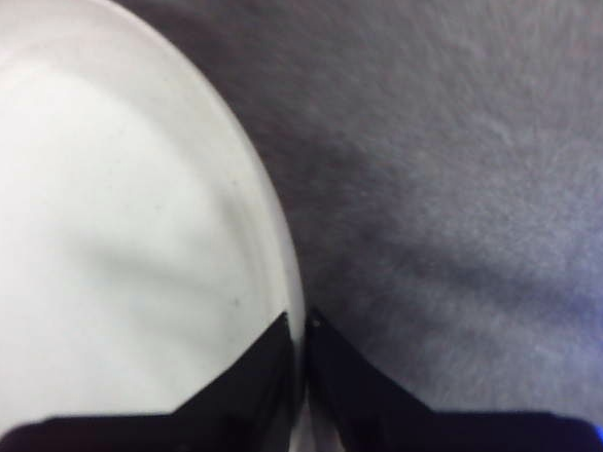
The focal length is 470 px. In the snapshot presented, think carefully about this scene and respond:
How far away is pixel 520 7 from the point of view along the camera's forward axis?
14.1 cm

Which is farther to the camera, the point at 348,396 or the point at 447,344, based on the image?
the point at 447,344

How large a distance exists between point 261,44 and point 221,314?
0.096 meters

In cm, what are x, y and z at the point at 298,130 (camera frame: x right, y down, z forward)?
(-0.1, -3.3, 16.3)

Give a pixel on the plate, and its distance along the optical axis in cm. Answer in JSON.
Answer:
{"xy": [99, 240], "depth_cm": 17.2}

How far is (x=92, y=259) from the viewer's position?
17.4cm

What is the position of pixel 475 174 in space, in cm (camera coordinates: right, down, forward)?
(5.4, -1.6, 14.5)

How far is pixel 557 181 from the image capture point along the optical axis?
0.138 metres

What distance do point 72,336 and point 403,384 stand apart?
4.93 inches

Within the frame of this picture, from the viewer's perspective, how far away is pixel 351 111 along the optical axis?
15.8 cm

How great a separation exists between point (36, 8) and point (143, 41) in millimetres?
39

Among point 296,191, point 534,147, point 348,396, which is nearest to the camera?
point 348,396

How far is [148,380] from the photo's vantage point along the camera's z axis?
17.0cm

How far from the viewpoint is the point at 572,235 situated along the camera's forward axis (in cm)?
13.6

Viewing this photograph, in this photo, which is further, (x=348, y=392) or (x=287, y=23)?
(x=287, y=23)

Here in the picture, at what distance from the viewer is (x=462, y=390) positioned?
0.146 m

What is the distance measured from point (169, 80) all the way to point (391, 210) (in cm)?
8.4

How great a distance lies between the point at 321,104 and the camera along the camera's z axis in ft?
0.529
